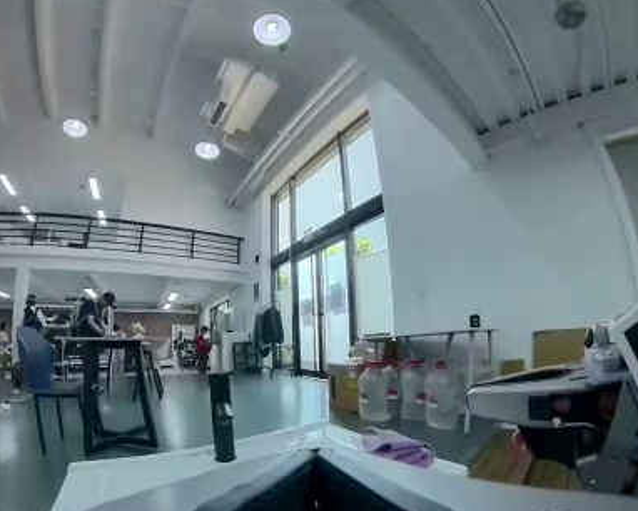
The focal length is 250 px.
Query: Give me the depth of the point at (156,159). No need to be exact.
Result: 5.94 metres.
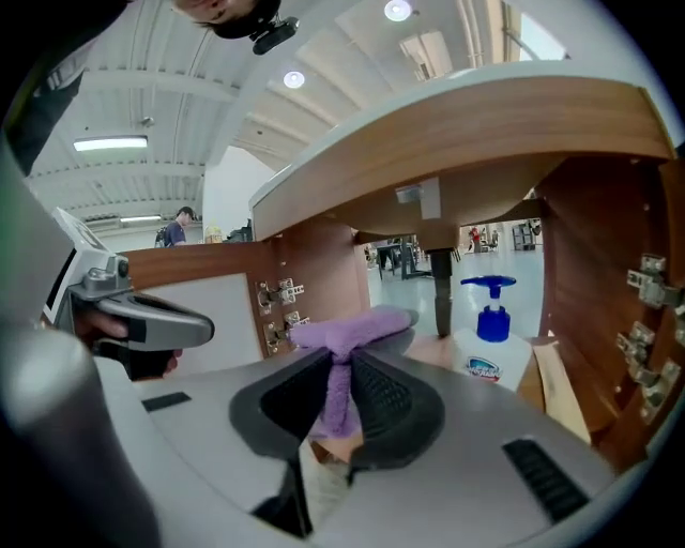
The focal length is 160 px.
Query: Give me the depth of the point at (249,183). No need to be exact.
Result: 3.25 metres.
